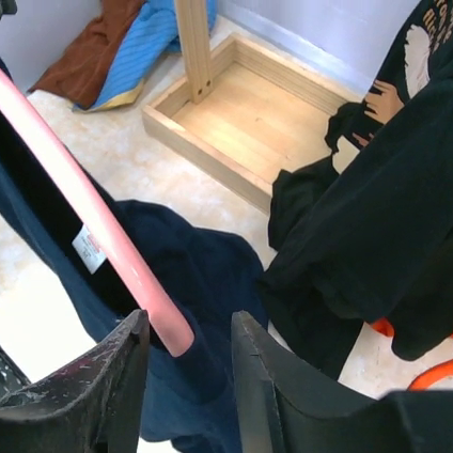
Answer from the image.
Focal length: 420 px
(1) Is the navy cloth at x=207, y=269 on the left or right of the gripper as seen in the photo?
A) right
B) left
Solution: A)
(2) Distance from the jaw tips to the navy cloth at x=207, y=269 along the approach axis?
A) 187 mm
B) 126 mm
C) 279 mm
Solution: C)
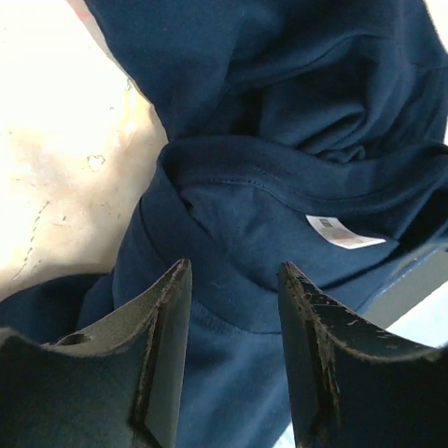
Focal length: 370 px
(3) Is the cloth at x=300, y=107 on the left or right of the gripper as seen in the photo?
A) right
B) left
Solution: A)
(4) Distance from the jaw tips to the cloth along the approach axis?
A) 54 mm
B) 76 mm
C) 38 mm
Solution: B)
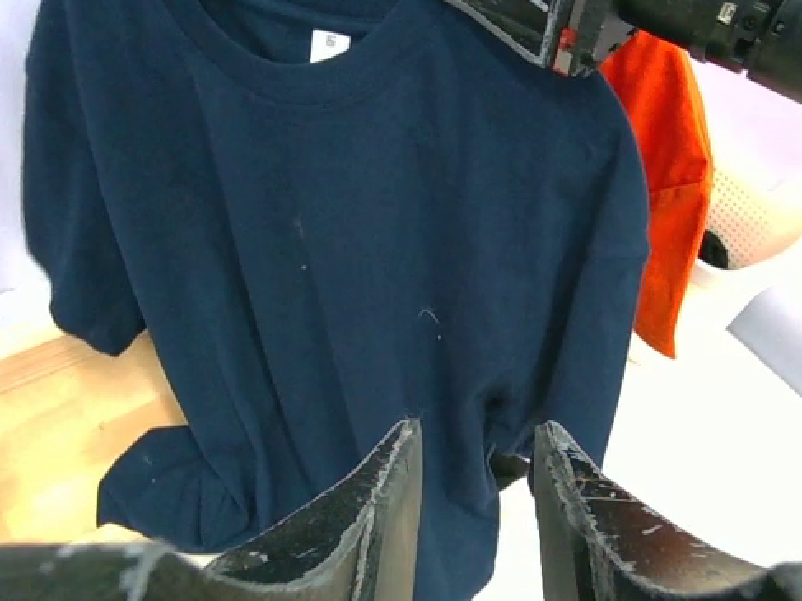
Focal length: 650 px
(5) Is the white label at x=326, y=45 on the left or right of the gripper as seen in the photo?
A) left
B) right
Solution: A)
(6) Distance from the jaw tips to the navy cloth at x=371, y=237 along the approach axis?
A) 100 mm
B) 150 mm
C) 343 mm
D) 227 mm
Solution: D)
